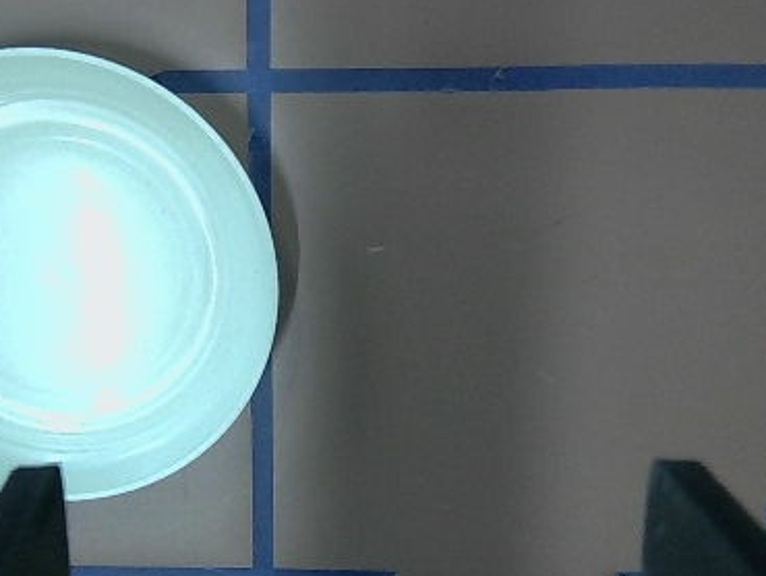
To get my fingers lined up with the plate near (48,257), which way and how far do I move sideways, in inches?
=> left by 4.7
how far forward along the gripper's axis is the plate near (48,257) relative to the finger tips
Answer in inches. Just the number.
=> 10.4
